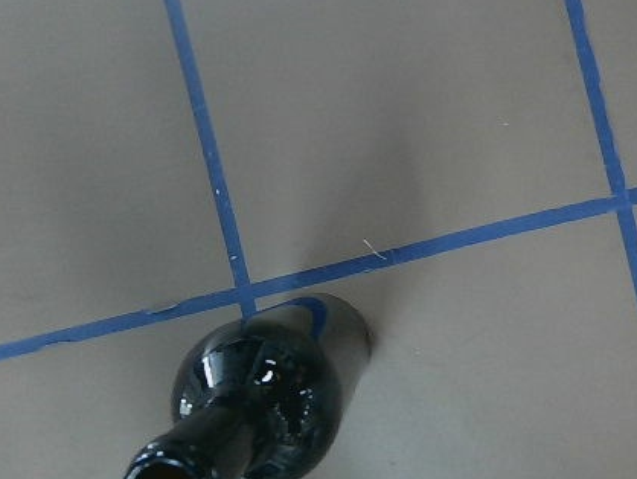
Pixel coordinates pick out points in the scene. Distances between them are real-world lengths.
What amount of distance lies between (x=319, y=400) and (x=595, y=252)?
0.711 ft

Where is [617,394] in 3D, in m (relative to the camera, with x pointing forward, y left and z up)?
(0.416, -0.182, -0.095)

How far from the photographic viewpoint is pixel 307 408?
28.6cm

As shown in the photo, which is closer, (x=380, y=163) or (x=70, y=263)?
(x=380, y=163)

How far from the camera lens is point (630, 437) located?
415 mm

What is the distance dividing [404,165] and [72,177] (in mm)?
217

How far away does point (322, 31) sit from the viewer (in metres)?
0.44

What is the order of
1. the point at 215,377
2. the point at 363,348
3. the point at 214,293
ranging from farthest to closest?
the point at 214,293
the point at 363,348
the point at 215,377

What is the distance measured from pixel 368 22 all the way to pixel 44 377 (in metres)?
0.31

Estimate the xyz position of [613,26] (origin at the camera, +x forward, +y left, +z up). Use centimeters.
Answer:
(41.0, -17.8, 12.9)

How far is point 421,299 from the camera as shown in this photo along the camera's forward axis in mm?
436

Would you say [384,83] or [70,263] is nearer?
[384,83]

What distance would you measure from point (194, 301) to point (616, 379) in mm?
269

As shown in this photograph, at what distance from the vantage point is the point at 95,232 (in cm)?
47.4

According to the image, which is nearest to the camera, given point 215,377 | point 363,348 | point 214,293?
point 215,377

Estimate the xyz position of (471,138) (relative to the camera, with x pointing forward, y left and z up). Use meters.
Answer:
(0.427, -0.094, 0.063)

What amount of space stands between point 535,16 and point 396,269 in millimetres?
177

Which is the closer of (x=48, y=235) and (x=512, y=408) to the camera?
(x=512, y=408)

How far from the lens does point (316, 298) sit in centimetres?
43.1

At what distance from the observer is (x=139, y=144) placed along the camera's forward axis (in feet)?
1.53

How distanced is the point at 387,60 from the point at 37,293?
0.28 metres

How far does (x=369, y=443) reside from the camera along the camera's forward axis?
0.45 metres

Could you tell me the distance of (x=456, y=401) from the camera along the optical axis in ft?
1.42
